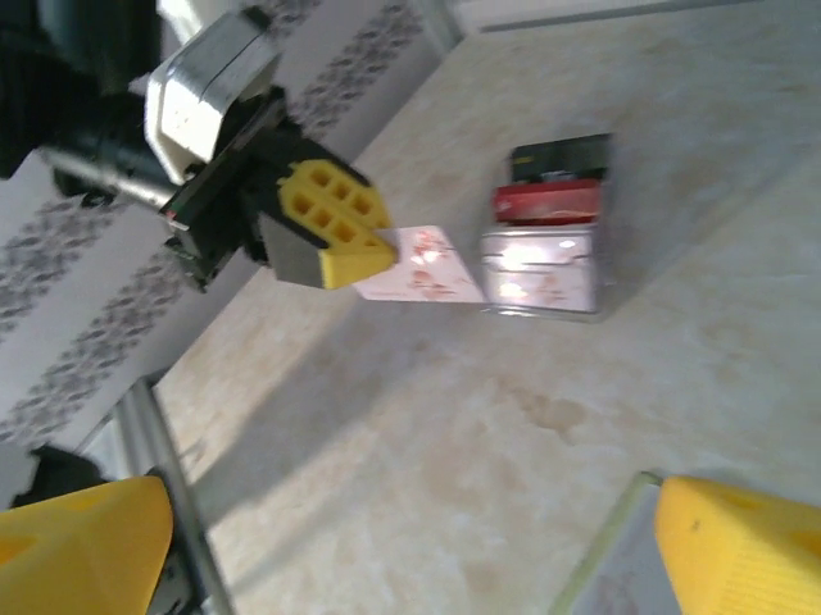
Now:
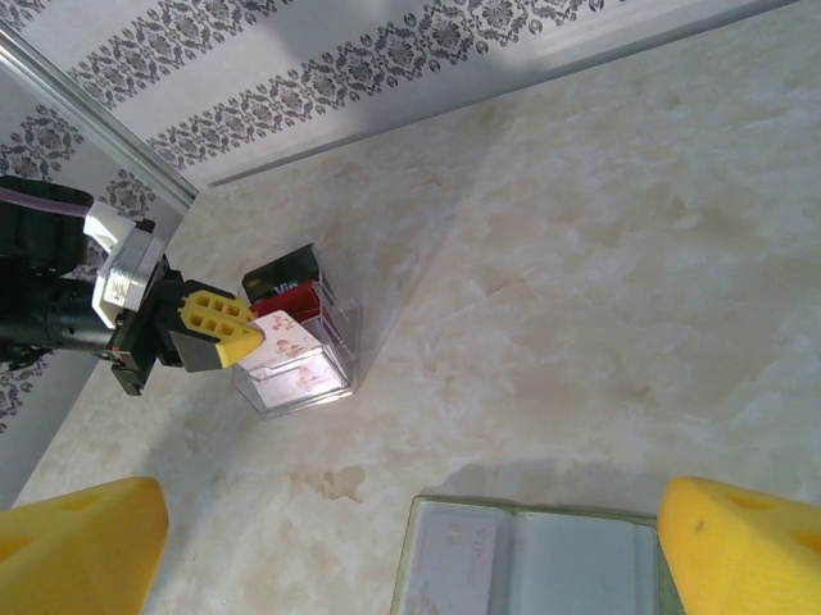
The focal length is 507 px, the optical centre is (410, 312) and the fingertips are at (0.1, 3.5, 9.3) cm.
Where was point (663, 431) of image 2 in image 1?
out of view
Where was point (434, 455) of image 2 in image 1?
[682, 437]
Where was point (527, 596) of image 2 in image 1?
out of view
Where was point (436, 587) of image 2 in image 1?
[643, 583]
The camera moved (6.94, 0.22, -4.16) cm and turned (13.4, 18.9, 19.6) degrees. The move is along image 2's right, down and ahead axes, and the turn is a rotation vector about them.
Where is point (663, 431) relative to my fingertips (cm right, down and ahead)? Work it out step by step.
Same point in image 1: out of view, so can't triangulate
Depth by eye ≈ 28.5 cm
Right of the camera ≈ 14.4 cm
Down from the camera ≈ 6.7 cm
Offset = (right, down, depth) − fingertips = (14.4, 6.7, 28.5) − (0.1, 3.5, 9.3) = (14.3, 3.2, 19.2) cm
Between the fingers? no
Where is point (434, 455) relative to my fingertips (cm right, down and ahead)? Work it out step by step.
Same point in image 1: (682, 437)
Lens distortion: small
Corrected for the turn = (682, 437) rotated by (-13.4, -18.9, -19.6) degrees = (548, 478)
Disparity in x = 548 − 434 = 114 px
Pixels from centre = 548 − 410 = 138 px
Depth = (focal length × move right − pixels from centre × move ahead) ÷ disparity = (507 × 6.94 − 138 × (-4.16)) ÷ 114 = (3518.58 − (-574.08)) ÷ 114 = 4092.66 ÷ 114 = 35.9 cm
Right of the camera = (x − centre x) × depth ÷ focal length = (434 − 410) × 35.9 ÷ 507 = 1.7 cm
Down from the camera = (y − centre y) × depth ÷ focal length = (455 − 312) × 35.9 ÷ 507 = 10.1 cm
Offset = (right, down, depth) − fingertips = (1.7, 10.1, 35.9) − (0.1, 3.5, 9.3) = (1.6, 6.6, 26.6) cm
Between the fingers? no
